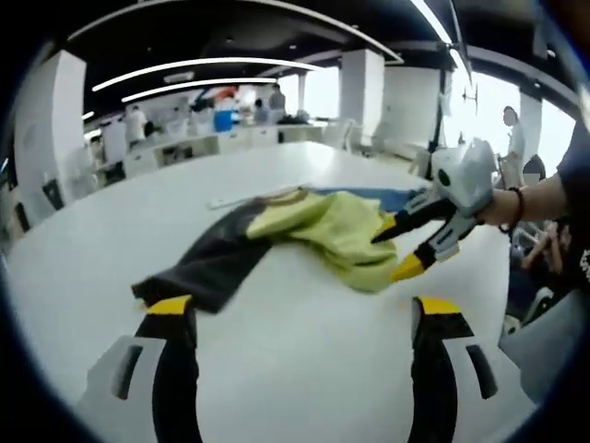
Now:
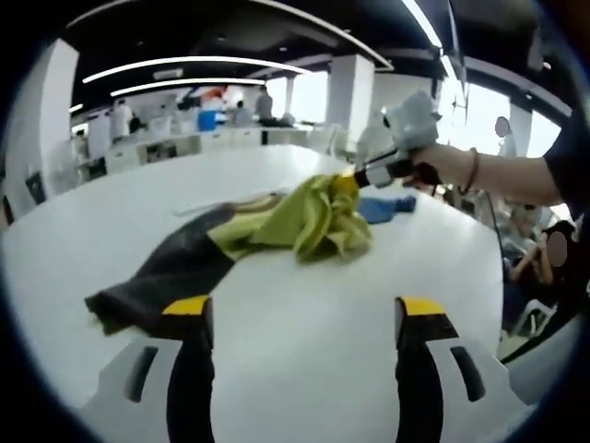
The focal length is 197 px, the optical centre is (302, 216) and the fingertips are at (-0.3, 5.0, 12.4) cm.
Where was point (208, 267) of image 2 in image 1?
[243, 257]
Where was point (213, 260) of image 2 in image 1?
[247, 251]
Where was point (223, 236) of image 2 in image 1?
[256, 228]
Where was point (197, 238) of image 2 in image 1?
[235, 230]
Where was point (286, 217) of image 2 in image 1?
[315, 210]
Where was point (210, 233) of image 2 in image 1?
[245, 226]
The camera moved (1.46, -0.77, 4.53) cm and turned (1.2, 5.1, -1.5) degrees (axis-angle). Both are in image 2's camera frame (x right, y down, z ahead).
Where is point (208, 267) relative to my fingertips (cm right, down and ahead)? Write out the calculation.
In image 1: (243, 257)
Lens distortion: too large to triangulate
Estimated depth ≈ 23.0 cm
Right of the camera ≈ -12.2 cm
Down from the camera ≈ 6.6 cm
From the fingertips = (right, down, depth) - fingertips = (-12.2, 6.6, 23.0) - (-0.3, 5.0, 12.4) = (-11.9, 1.6, 10.6) cm
Would the fingertips close on that exact spot? no
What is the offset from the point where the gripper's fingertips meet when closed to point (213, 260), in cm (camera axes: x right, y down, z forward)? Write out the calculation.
In image 1: (247, 251)
Lens distortion: too large to triangulate
Estimated depth ≈ 23.9 cm
Right of the camera ≈ -11.9 cm
Down from the camera ≈ 5.8 cm
From the fingertips = (right, down, depth) - fingertips = (-11.9, 5.8, 23.9) - (-0.3, 5.0, 12.4) = (-11.6, 0.8, 11.5) cm
Would the fingertips close on that exact spot? no
